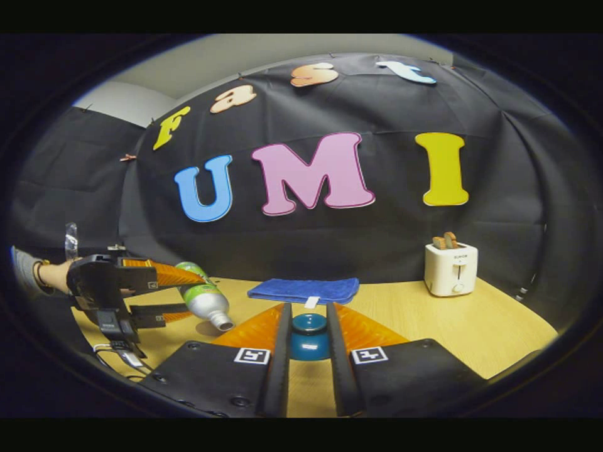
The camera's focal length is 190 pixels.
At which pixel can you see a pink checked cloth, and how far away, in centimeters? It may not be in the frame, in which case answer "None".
None
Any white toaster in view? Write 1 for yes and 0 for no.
1
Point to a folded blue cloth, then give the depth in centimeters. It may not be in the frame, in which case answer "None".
column 304, row 290, 56.0 cm
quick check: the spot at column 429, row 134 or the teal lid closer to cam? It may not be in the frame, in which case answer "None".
the teal lid
